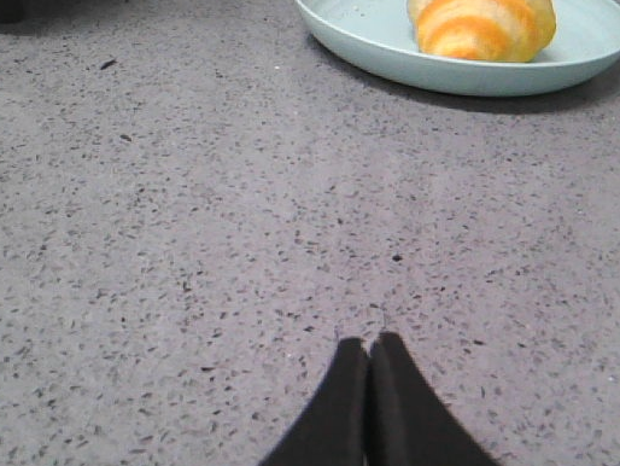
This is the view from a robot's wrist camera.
[request] where's the bread at column 481, row 10 from the tool tip, lateral vertical and depth
(1) 2.3 inches left, then 2.5 inches down, then 9.0 inches forward
(2) 2.3 inches right, then 2.5 inches down, then 9.0 inches forward
(3) 2.3 inches right, then 2.5 inches up, then 9.0 inches forward
(4) 2.3 inches left, then 2.5 inches up, then 9.0 inches forward
[reply] 3
[request] Determine the displacement, expressed in the gripper frame, that brings the fingertips to the pale blue plate at column 347, row 4.
(1) 0.6 inches left, then 2.6 inches down, then 12.8 inches forward
(2) 0.6 inches left, then 2.6 inches up, then 12.8 inches forward
[reply] 2
